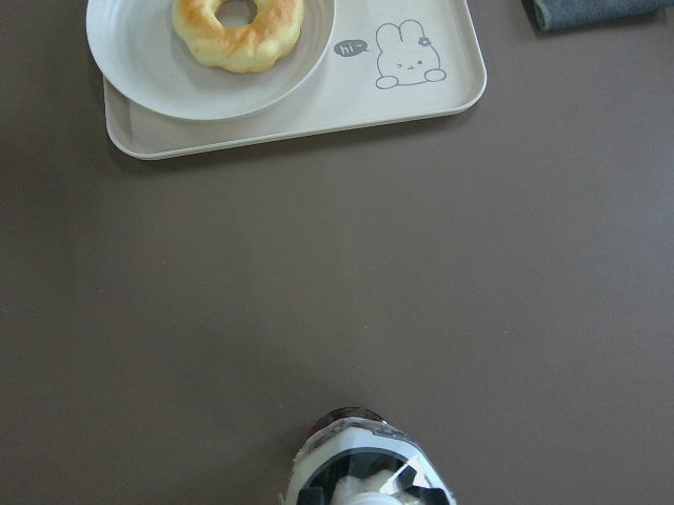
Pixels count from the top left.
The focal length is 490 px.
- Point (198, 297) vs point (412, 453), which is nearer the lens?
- Point (412, 453).
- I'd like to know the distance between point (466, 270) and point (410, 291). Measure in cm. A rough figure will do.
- About 5 cm.
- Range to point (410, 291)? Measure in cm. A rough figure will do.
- About 37 cm.
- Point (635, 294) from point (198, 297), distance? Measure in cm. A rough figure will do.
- About 33 cm.
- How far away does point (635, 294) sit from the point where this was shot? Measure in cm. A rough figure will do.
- About 37 cm.
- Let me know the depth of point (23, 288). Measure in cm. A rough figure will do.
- About 36 cm.
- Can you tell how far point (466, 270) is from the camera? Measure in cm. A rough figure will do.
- About 37 cm.
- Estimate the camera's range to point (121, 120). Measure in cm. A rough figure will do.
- About 39 cm.
